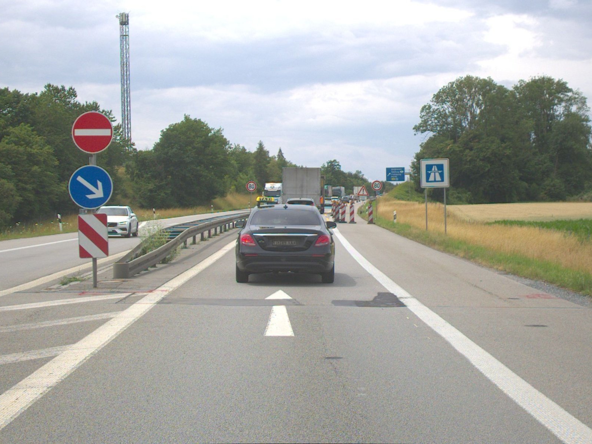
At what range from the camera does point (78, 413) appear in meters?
9.10

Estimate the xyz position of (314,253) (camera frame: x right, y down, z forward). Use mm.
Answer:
(315, 542, 21885)

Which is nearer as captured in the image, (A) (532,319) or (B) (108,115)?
(A) (532,319)

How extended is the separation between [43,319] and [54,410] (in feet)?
23.4

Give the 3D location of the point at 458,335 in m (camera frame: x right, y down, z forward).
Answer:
(1.90, 1.32, 14.83)

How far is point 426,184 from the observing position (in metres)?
56.3

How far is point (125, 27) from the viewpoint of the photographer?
2242cm

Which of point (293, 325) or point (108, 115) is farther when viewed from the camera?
point (108, 115)

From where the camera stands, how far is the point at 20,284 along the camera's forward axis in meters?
23.0

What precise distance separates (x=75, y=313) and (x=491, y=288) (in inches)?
356

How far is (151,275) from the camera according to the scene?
85.3ft

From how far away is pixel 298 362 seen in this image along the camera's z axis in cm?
1220

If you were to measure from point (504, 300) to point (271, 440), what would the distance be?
12564 millimetres

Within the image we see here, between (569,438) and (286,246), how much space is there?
13929 millimetres

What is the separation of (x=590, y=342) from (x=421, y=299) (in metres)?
6.27

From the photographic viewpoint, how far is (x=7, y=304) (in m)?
18.3

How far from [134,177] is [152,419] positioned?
44.1ft

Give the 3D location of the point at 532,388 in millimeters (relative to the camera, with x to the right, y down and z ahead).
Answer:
(1999, 1393, 10693)

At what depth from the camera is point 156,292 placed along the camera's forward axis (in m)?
21.3

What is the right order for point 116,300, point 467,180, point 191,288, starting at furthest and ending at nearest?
point 467,180 → point 191,288 → point 116,300

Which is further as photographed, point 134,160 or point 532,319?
point 134,160

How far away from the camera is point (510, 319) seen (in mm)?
17141

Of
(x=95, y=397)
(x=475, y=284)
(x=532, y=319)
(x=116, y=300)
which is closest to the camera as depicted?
(x=95, y=397)
